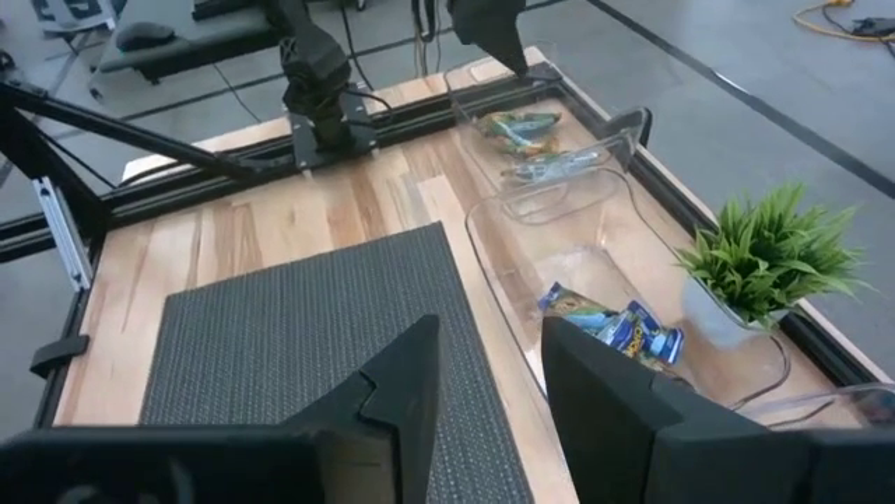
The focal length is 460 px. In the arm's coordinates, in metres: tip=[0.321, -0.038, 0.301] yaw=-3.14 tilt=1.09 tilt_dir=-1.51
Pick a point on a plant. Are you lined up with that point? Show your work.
Plant: pixel (772, 259)
Spot straight below the gripper: below the image
Error right in the image ≈ 0.213 m
Error up in the image ≈ 0.167 m
Image right, in the arm's axes = (cos(yaw), sin(yaw)) = (cos(-3.14), sin(-3.14)) = (-1.000, -0.002)
Image up, in the arm's axes = (-sin(yaw), cos(yaw)) = (0.002, -1.000)
Move = error right · image right + error up · image up = 0.213 · (-1.000, -0.002) + 0.167 · (0.002, -1.000) = (-0.213, -0.167) m
Goal = tip + move = (0.321, -0.038) + (-0.213, -0.167) = (0.108, -0.205) m
Length of the move = √((-0.213)² + (-0.167)²) = 0.271 m
Lined up (within 0.02 m)? 0.271 ≥ 0.02, so no
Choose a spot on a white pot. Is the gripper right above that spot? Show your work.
White pot: pixel (719, 324)
Spot straight below the gripper: below the image
Error right in the image ≈ 0.198 m
Error up in the image ≈ 0.163 m
Image right, in the arm's axes = (cos(yaw), sin(yaw)) = (cos(-3.14), sin(-3.14)) = (-1.000, -0.002)
Image up, in the arm's axes = (-sin(yaw), cos(yaw)) = (0.002, -1.000)
Move = error right · image right + error up · image up = 0.198 · (-1.000, -0.002) + 0.163 · (0.002, -1.000) = (-0.198, -0.163) m
Goal = tip + move = (0.321, -0.038) + (-0.198, -0.163) = (0.123, -0.201) m
Length of the move = √((-0.198)² + (-0.163)²) = 0.256 m
Lined up (within 0.02 m)? 0.256 ≥ 0.02, so no
